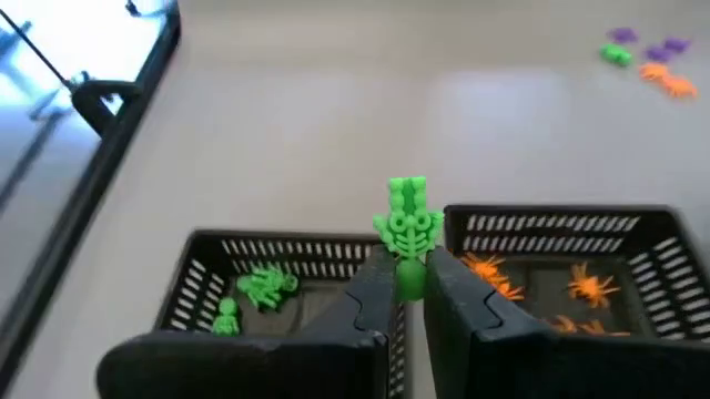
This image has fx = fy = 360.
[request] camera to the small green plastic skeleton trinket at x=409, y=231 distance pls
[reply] About 9.9 centimetres
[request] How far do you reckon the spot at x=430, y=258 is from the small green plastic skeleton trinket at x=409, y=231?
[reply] About 1.0 centimetres
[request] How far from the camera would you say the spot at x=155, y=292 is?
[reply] About 29.6 centimetres
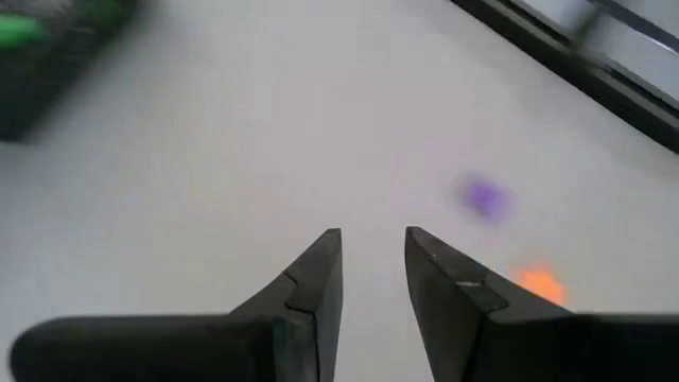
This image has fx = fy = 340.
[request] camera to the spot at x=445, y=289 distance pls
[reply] About 7.5 centimetres
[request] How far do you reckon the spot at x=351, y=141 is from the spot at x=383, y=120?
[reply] About 2.6 centimetres
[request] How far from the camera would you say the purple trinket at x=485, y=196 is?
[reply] About 21.6 centimetres
